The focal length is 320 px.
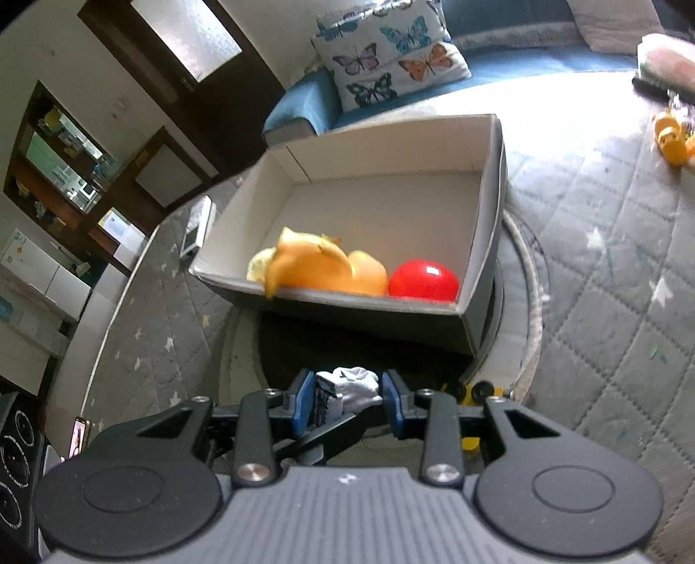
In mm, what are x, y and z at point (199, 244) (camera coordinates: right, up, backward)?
(-242, 91, -485)

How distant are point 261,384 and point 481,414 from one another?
239 mm

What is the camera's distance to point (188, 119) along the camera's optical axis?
1.930 m

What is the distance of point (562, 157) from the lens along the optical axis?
0.830ft

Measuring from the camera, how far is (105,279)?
3.319 metres

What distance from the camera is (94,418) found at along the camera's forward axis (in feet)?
1.371

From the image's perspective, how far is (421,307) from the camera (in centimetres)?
17.0

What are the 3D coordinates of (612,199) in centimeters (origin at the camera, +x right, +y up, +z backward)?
(23.7, 9.0, -20.4)

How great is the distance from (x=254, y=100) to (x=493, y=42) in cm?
162.3

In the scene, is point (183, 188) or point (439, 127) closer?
point (439, 127)

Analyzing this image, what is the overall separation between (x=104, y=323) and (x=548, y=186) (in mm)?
4187

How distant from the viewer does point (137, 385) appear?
0.387 meters

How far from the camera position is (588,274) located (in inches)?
7.48

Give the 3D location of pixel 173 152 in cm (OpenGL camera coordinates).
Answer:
(-137.0, 116.9, -209.9)

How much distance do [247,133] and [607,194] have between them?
2.510 meters

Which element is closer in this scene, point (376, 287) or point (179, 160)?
point (376, 287)

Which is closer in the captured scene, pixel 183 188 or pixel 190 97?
pixel 190 97

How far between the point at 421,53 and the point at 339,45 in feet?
1.248

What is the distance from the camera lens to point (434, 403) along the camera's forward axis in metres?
0.088

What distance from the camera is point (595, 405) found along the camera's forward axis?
14.8 centimetres

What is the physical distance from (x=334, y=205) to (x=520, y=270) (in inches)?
8.58

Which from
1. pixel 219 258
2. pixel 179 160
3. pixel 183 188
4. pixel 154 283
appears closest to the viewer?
pixel 219 258

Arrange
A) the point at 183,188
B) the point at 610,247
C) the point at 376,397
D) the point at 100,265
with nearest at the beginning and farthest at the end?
the point at 376,397
the point at 610,247
the point at 183,188
the point at 100,265
